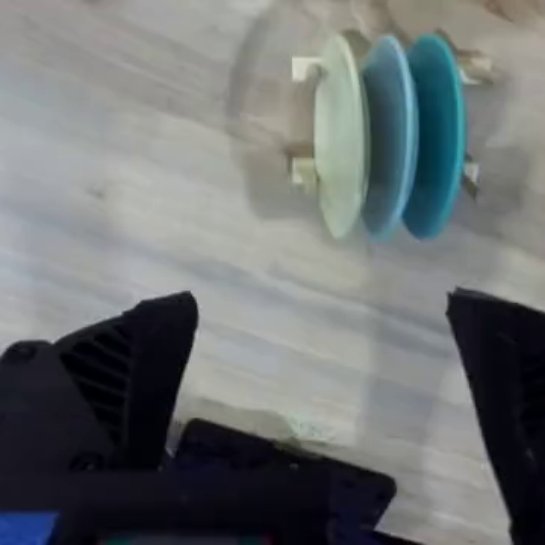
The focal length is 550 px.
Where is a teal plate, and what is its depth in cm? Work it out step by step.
Location: (436, 133)
Opposite edges: (433, 235), (439, 37)
Size in the image = √((439 - 433)² + (235 - 37)²) = 198 px
Actual size ≈ 9.8 cm
Distance from the camera = focal length · actual size / size in the image = 550 · 9.8 / 198 = 27.2 cm
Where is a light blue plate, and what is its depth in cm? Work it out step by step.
Location: (388, 133)
Opposite edges: (389, 232), (391, 37)
Size in the image = √((391 - 389)² + (232 - 37)²) = 195 px
Actual size ≈ 9.6 cm
Distance from the camera = focal length · actual size / size in the image = 550 · 9.6 / 195 = 27.1 cm
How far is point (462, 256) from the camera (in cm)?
42.0
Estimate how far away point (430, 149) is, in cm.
28.1
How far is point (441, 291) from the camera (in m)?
0.43
